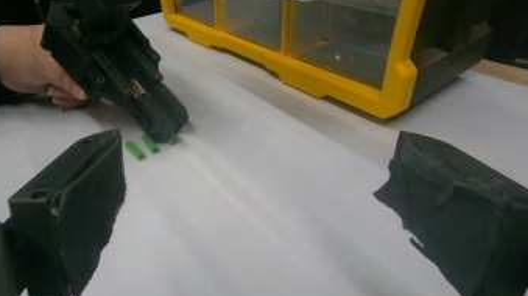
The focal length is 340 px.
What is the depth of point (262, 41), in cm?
38.6
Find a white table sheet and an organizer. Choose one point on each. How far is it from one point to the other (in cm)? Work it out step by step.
White table sheet: at (257, 234), depth ≈ 20.2 cm
Organizer: at (366, 35), depth ≈ 27.6 cm
Gap across the image ≈ 17.0 cm
Depth gap = 27.6 − 20.2 = 7.4 cm
Straight-line distance = √(gap across the image² + depth gap²) = √(17.0² + 7.4²) = 18.5 cm
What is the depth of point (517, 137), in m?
0.259
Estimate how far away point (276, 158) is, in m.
0.260
